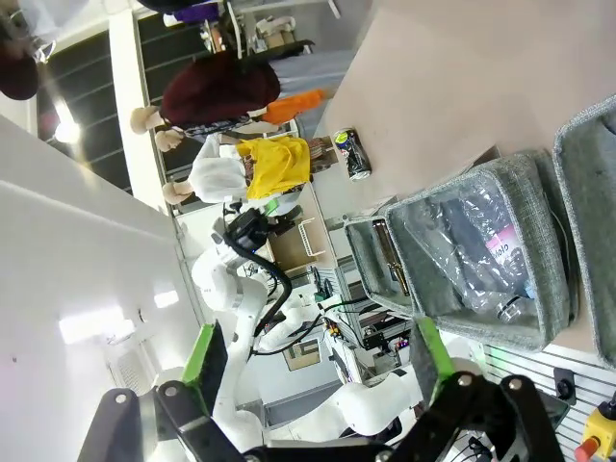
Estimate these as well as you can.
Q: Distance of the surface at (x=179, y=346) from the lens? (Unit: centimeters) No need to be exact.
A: Looks like 397 cm.
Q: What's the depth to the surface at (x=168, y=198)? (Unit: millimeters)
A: I'd estimate 2394 mm.
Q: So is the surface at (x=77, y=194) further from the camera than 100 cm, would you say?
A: yes
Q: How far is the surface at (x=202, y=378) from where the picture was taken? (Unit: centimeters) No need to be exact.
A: Close to 11 cm.
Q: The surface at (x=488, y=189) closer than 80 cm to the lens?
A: yes
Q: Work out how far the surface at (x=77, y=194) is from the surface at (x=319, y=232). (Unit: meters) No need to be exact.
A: Best guess: 2.20 m.
